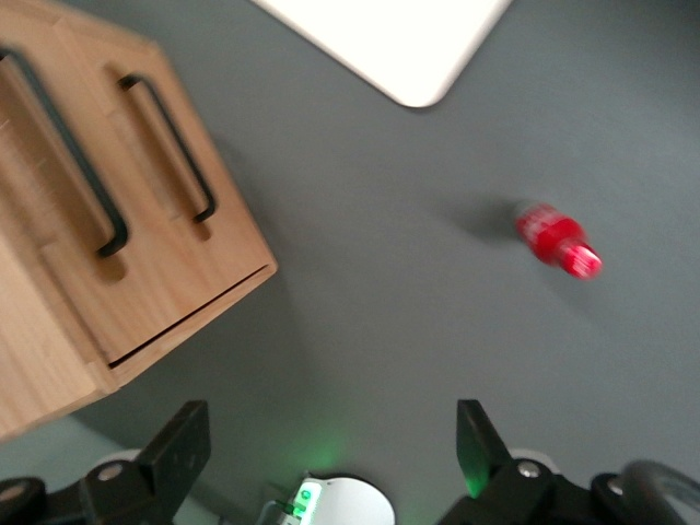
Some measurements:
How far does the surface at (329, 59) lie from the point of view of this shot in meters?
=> 0.521 m
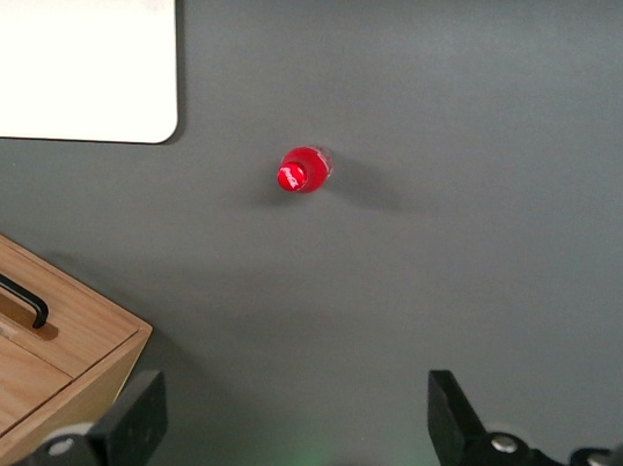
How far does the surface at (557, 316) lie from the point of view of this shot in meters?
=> 0.617 m
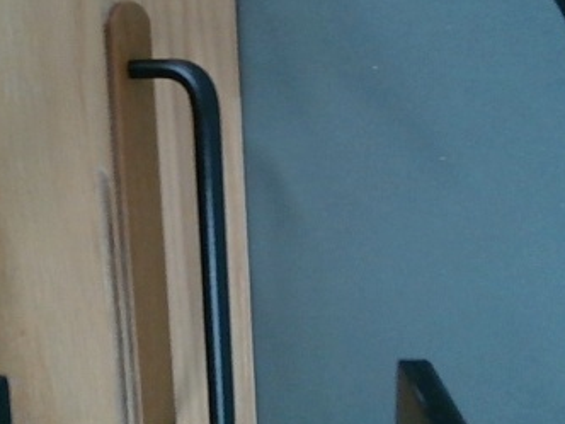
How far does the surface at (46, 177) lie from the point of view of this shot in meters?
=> 0.197 m
